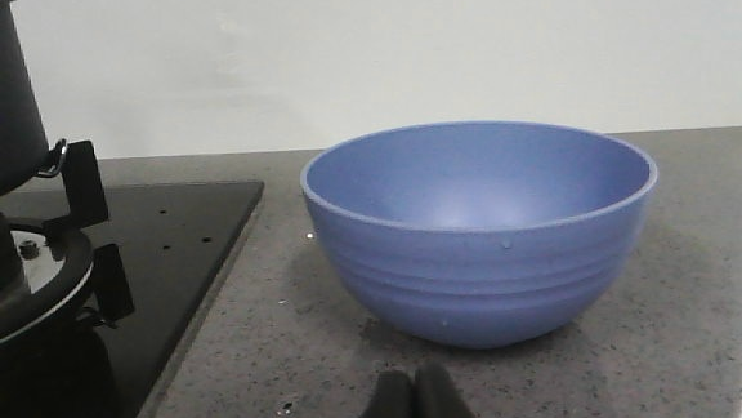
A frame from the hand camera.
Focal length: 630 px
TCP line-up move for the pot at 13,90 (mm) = left by 183; up by 34
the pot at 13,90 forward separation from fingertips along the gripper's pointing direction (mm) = 202
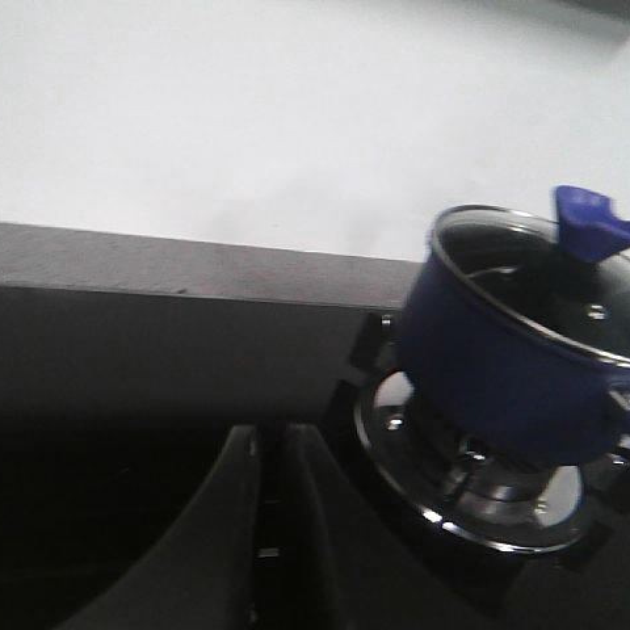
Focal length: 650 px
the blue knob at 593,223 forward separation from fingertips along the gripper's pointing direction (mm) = 244
